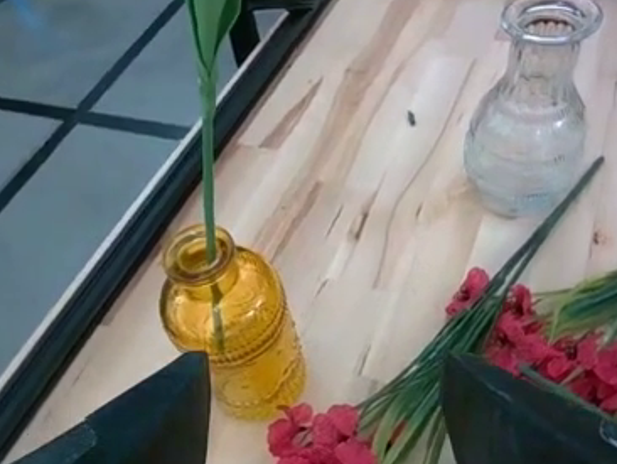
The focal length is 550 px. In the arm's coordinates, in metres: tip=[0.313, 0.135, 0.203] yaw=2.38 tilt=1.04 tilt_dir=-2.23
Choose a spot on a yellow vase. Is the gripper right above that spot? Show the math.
Yellow vase: at (233, 312)
Spot straight below the gripper: below the picture
Offset right in the picture ≈ -0.050 m
Offset up in the picture ≈ 0.102 m
Picture right, in the arm's axes = (cos(yaw), sin(yaw)) = (cos(2.38), sin(2.38)) = (-0.724, 0.690)
Picture up, in the arm's axes = (-sin(yaw), cos(yaw)) = (-0.690, -0.724)
Move = offset right * picture right + offset up * picture up = -0.050 * (-0.724, 0.690) + 0.102 * (-0.690, -0.724) = (-0.034, -0.108) m
Goal = tip + move = (0.313, 0.135) + (-0.034, -0.108) = (0.279, 0.027) m
Length of the move = sqrt((-0.034)^2 + (-0.108)^2) = 0.113 m
Lined up (within 0.02 m)? 0.113 >= 0.02, so no
